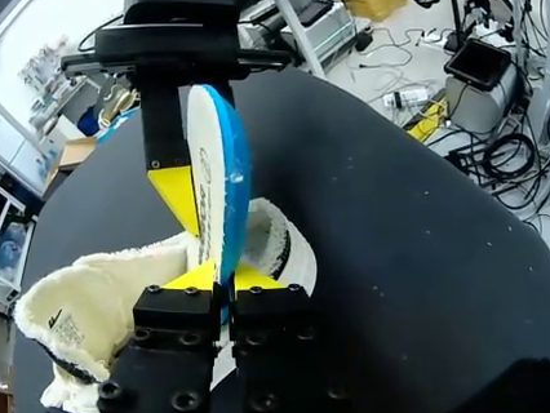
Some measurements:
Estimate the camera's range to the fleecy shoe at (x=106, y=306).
around 12.5 centimetres
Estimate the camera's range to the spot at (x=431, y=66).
around 119.7 centimetres
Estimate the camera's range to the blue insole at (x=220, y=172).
around 8.6 centimetres
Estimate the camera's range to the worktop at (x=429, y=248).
around 15.4 centimetres
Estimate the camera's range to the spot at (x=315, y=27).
around 135.9 centimetres
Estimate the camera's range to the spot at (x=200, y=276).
around 10.2 centimetres
